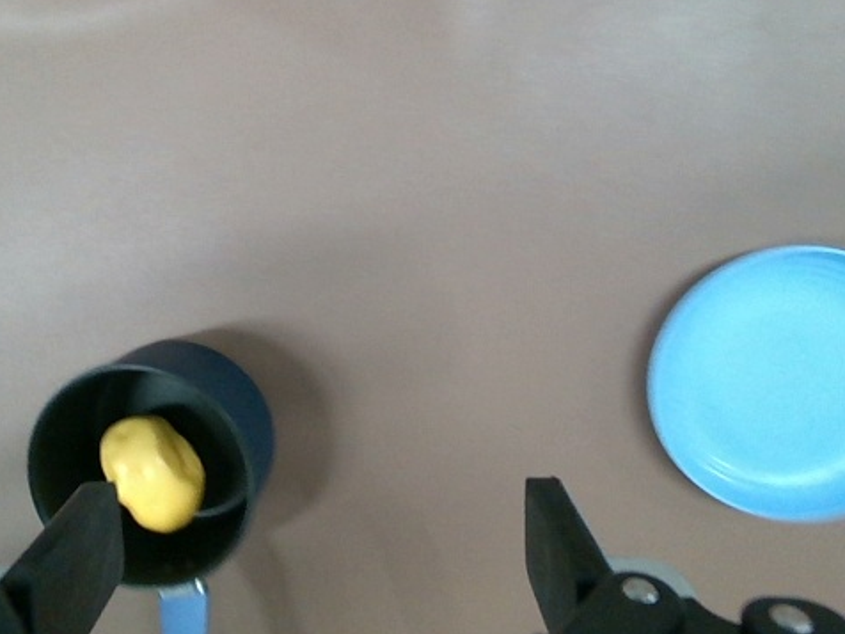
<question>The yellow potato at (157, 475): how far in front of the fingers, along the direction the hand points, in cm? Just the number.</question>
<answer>33.1</answer>
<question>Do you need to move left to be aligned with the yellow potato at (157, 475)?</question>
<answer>yes</answer>
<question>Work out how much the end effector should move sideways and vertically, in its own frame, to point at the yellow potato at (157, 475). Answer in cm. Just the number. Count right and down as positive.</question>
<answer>-14.3, 15.5</answer>
